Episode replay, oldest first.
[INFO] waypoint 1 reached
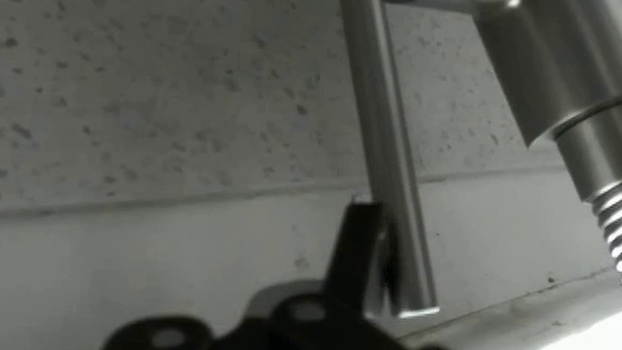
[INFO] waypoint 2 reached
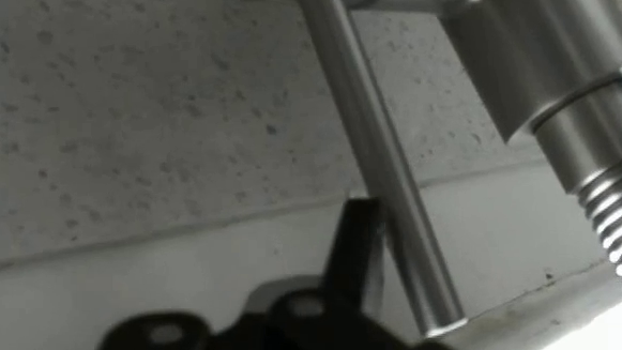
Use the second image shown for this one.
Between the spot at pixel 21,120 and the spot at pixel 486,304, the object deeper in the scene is the spot at pixel 486,304.
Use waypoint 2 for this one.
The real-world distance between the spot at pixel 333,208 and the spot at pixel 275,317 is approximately 4.9 in.
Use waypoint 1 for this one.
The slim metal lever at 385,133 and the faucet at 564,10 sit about 3.1 in from each other.
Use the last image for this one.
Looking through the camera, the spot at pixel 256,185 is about 8.8 in away.
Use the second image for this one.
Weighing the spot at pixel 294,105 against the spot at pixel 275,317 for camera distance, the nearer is the spot at pixel 275,317.
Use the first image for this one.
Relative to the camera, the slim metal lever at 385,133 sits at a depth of 6.4 in.
